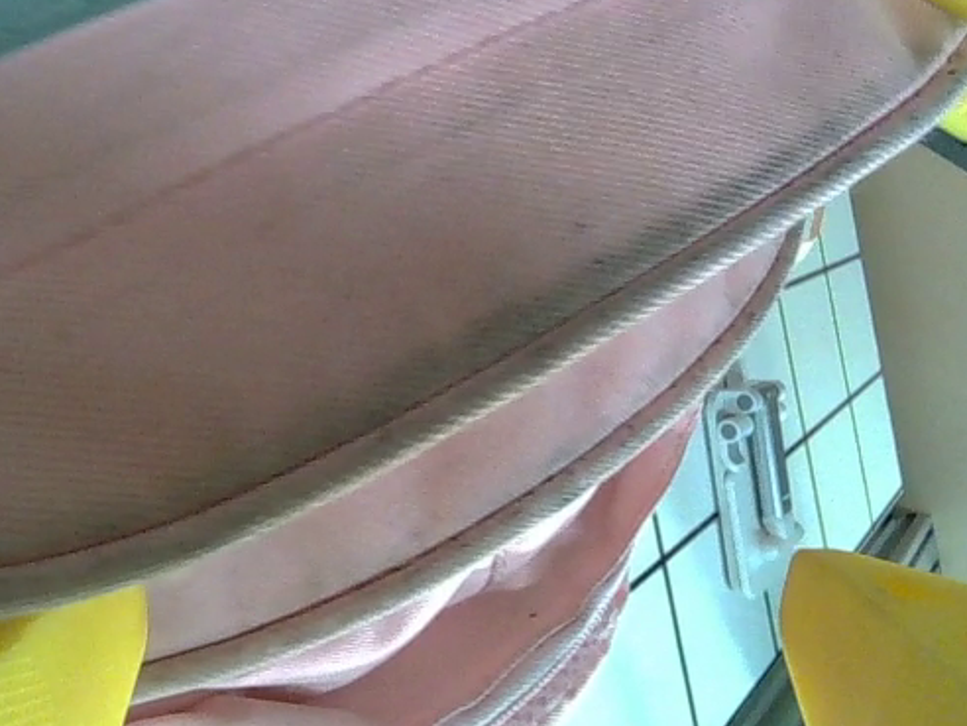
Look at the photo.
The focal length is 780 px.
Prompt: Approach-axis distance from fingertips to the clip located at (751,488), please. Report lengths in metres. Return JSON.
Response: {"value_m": 0.26}

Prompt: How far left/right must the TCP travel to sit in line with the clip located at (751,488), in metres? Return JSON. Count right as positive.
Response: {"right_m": 0.16}

